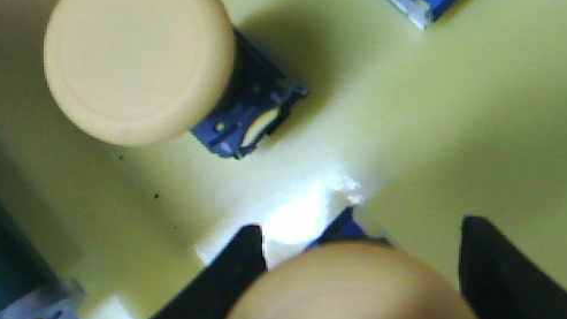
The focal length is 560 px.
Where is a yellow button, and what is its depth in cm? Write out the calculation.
Position in the image: (138, 54)
Edges: (44, 51), (235, 51)
Span in the image = 235 - 44 = 191 px
Real span ≈ 3.8 cm
Depth = focal length × real span / span in the image = 560 × 3.8 / 191 = 11.1 cm
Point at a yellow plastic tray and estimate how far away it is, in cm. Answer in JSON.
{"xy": [560, 112], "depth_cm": 17.9}
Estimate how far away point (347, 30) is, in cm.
18.8
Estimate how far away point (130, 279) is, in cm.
16.2
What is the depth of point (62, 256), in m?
0.157
